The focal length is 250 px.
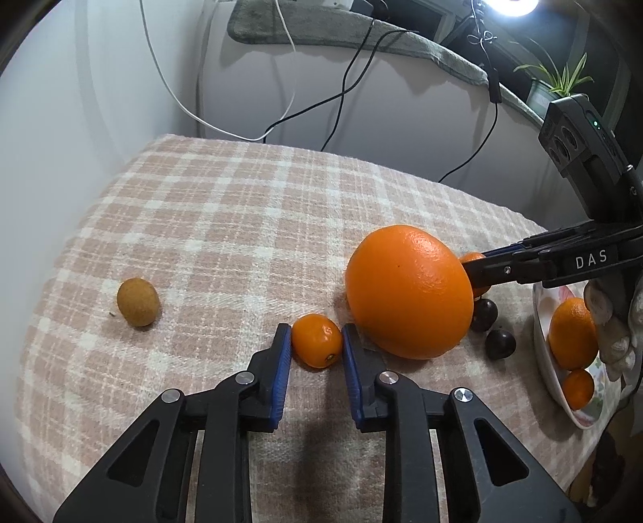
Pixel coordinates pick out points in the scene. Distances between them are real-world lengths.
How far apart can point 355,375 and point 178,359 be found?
0.285 feet

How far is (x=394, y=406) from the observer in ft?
0.214

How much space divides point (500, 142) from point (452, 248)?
0.385 metres

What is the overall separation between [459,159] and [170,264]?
1.709 feet

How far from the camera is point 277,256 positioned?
0.158 m

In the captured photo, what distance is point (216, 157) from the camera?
215 millimetres

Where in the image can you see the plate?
(558, 386)

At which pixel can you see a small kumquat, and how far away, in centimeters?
(316, 340), 11.0 centimeters

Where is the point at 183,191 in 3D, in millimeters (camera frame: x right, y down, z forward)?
(-110, -63, 177)

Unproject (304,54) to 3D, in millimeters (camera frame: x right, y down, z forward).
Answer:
(-19, -324, 273)

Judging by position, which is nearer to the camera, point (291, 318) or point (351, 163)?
point (291, 318)

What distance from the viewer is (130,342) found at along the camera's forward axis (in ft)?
0.331

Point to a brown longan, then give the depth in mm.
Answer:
(136, 302), 100 mm

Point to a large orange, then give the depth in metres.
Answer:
(408, 291), 0.102 metres

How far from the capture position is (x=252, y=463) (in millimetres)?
82

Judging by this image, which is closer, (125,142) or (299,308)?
(299,308)

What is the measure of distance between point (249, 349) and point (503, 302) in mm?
219

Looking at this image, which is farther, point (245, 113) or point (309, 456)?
point (245, 113)

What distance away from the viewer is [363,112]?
356mm

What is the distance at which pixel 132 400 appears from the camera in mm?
83

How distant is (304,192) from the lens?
205 mm
